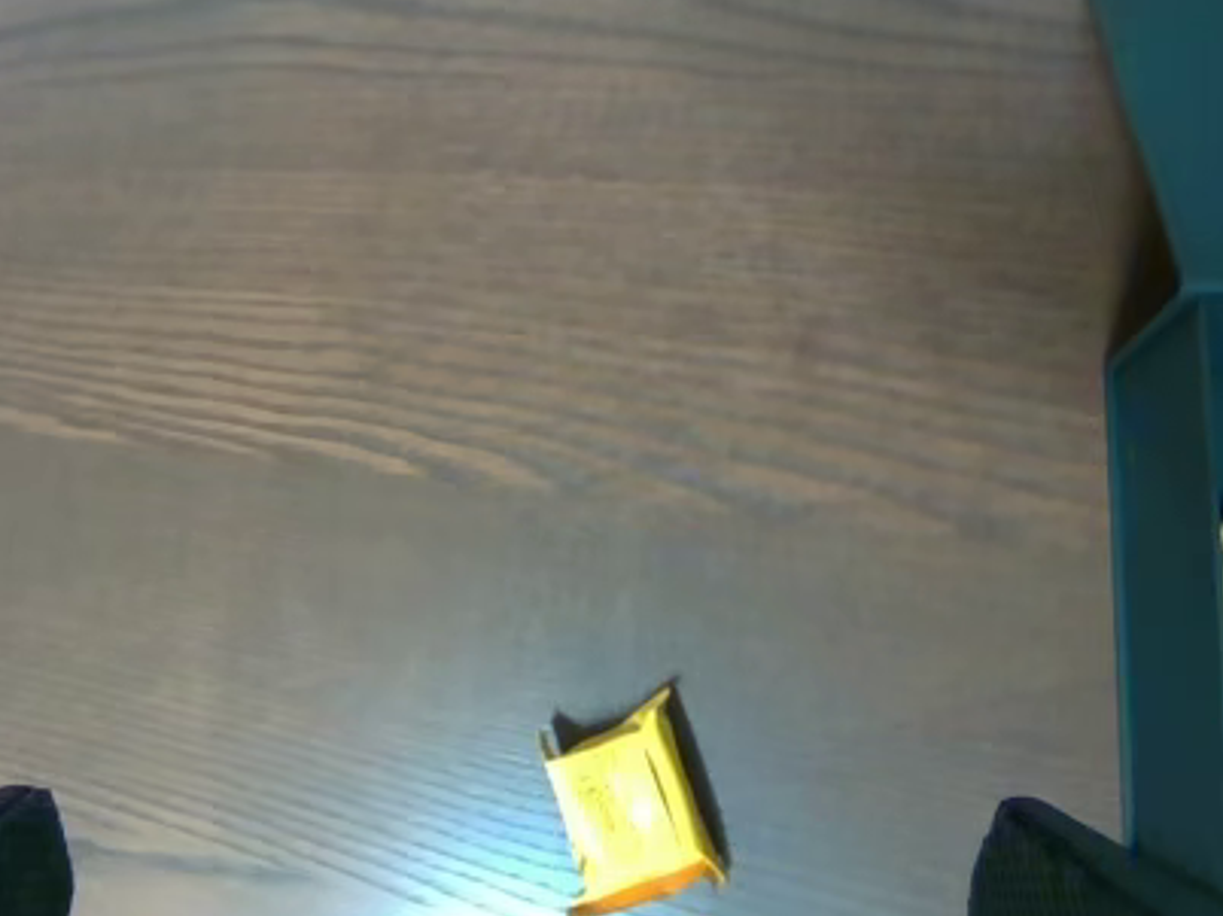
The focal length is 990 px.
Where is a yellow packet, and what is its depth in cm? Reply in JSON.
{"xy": [637, 832], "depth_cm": 37.1}
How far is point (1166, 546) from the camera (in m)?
0.32
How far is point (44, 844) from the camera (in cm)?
9.3
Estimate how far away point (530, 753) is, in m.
0.41
